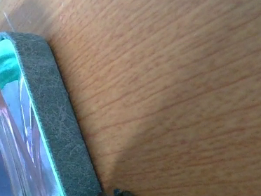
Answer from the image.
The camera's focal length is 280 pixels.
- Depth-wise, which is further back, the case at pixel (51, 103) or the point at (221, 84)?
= case at pixel (51, 103)
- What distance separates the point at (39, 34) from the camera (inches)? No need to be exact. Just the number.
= 4
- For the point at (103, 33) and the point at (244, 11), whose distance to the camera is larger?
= point at (103, 33)
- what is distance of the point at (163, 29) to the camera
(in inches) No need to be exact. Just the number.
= 3
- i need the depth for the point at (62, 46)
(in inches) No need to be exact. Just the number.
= 4
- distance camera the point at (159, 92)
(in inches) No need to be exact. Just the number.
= 3
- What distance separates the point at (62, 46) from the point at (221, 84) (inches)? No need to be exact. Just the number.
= 2
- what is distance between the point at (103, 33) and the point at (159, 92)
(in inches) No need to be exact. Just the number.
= 1
